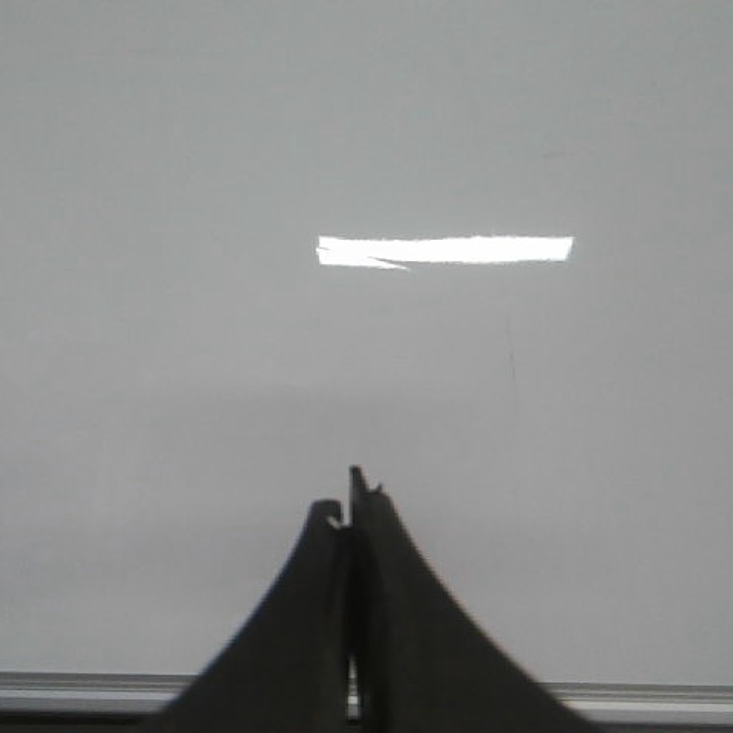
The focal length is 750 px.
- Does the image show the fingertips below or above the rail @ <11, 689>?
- In the image, the fingertips are above the rail @ <11, 689>.
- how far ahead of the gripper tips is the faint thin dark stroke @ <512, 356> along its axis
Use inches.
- 9.0 in forward.
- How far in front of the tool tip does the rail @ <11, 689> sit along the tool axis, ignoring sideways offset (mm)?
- Around 184 mm to go.
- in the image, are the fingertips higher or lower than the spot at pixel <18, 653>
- The fingertips are higher in the image.
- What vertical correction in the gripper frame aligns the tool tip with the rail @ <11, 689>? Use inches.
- Go 8.2 in down.
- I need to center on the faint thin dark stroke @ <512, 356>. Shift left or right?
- Hmm, right.
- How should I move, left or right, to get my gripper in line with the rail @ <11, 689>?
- left
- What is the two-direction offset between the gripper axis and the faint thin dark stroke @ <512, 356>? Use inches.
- It's 3.0 in right and 2.2 in down.
